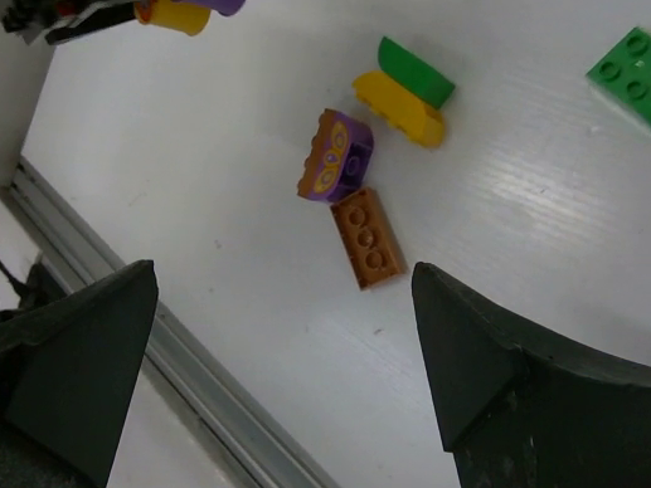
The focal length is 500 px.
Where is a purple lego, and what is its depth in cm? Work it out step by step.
Pixel: (343, 145)
Opposite edges: (324, 200), (351, 119)
Apparent size = sqrt((351 - 324)**2 + (200 - 119)**2) = 85 px
Physical size ~ 5.6 cm
Depth = focal length * physical size / apparent size = 500 * 5.6 / 85 = 32.9 cm
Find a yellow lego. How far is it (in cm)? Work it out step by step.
Pixel: (407, 113)
Opposite edges: (357, 78), (442, 138)
Apparent size = sqrt((442 - 357)**2 + (138 - 78)**2) = 104 px
Physical size ~ 6.6 cm
Depth = focal length * physical size / apparent size = 500 * 6.6 / 104 = 31.7 cm
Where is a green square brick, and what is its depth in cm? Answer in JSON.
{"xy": [647, 76], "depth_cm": 23.9}
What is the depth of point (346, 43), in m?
0.366
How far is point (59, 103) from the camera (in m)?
0.613
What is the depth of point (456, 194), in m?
0.308
